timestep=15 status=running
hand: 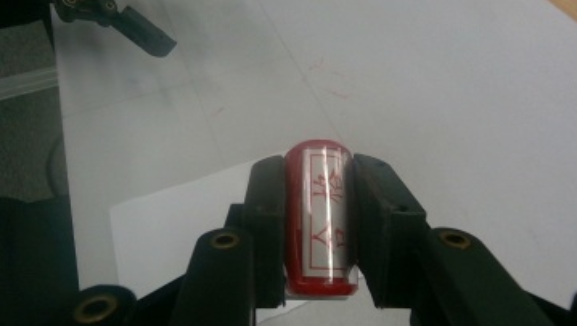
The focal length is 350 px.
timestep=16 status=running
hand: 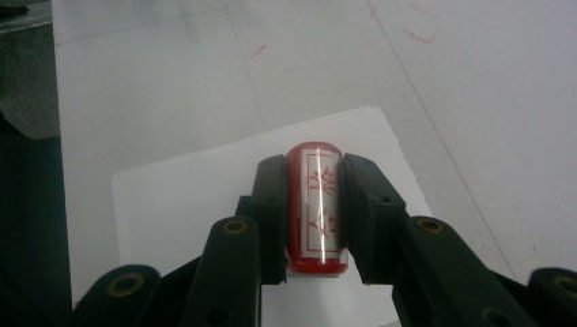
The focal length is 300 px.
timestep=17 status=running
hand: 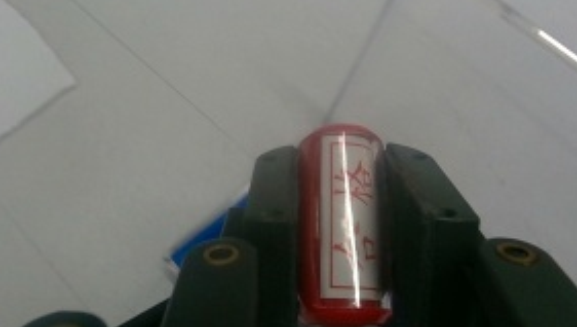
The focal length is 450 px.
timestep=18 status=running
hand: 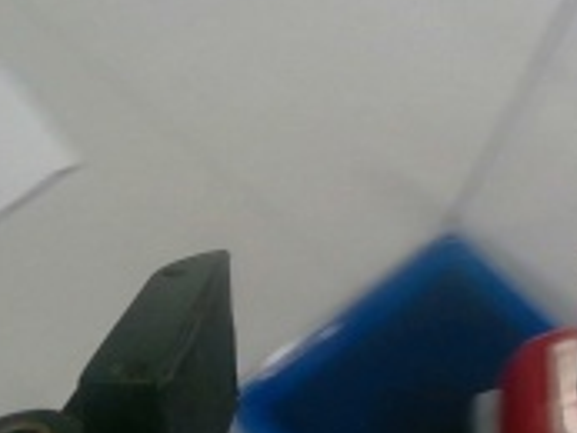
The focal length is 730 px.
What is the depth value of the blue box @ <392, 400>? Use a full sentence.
The z-distance from the camera to the blue box @ <392, 400> is 180 mm.
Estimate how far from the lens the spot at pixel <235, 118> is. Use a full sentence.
The estimated depth of the spot at pixel <235, 118> from the camera is 257 mm.
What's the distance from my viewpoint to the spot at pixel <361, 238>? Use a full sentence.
Seen from the camera, the spot at pixel <361, 238> lies at a depth of 226 mm.
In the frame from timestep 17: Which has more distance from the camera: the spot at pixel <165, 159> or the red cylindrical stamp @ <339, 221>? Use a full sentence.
For the red cylindrical stamp @ <339, 221> versus the spot at pixel <165, 159>, the deeper object is the spot at pixel <165, 159>.
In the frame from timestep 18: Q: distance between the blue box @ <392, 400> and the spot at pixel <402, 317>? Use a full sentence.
The spot at pixel <402, 317> lies at a distance from the blue box @ <392, 400> of about 24 mm.
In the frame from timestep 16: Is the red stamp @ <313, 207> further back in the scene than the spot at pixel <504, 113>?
No
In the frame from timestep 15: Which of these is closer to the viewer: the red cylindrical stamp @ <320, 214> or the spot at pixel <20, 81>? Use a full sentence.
From the camera's viewpoint, the closer of the red cylindrical stamp @ <320, 214> and the spot at pixel <20, 81> is the red cylindrical stamp @ <320, 214>.
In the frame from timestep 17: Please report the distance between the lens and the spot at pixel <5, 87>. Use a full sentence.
The camera is separated from the spot at pixel <5, 87> by 220 mm.
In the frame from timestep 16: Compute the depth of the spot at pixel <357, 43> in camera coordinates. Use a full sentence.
The spot at pixel <357, 43> sits 185 mm from the camera.
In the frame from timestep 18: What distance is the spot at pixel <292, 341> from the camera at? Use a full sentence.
The estimated depth of the spot at pixel <292, 341> from the camera is 208 mm.
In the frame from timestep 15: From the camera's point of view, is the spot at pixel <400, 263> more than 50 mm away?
Yes
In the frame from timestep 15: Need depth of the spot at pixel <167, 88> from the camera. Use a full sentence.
The image puts the spot at pixel <167, 88> at a depth of 295 mm.
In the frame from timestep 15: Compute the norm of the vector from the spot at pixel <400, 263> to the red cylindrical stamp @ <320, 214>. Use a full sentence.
The spot at pixel <400, 263> and the red cylindrical stamp @ <320, 214> are 23 mm apart.
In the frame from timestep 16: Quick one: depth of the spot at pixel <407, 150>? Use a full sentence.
The spot at pixel <407, 150> has a depth from the camera of 161 mm.
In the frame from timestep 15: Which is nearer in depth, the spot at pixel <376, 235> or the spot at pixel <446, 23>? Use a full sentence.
Between the spot at pixel <376, 235> and the spot at pixel <446, 23>, the one closer to the camera is the spot at pixel <376, 235>.
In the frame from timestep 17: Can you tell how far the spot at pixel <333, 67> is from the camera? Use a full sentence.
Seen from the camera, the spot at pixel <333, 67> lies at a depth of 228 mm.
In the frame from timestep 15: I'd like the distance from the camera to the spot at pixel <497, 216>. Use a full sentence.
The spot at pixel <497, 216> lies at roughly 245 mm from the camera.
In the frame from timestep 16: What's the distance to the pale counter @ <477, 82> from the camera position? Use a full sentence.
The distance between the camera and the pale counter @ <477, 82> comes out to 178 mm.
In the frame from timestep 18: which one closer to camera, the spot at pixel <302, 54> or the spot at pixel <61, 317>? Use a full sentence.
Of the spot at pixel <302, 54> and the spot at pixel <61, 317>, the one in front from the camera's view is the spot at pixel <61, 317>.
